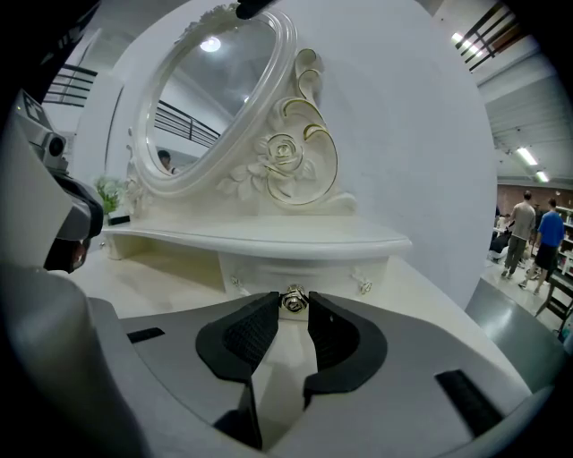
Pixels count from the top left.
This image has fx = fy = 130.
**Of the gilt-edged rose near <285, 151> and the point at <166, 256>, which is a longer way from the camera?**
the point at <166, 256>

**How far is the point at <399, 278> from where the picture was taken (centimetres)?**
17.5 cm

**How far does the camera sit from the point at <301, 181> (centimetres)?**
19.3 cm

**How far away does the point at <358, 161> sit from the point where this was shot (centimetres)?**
18.8 cm

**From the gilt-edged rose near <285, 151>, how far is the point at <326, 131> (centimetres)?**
6.7 cm

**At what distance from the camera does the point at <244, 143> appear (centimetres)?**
19.4 cm

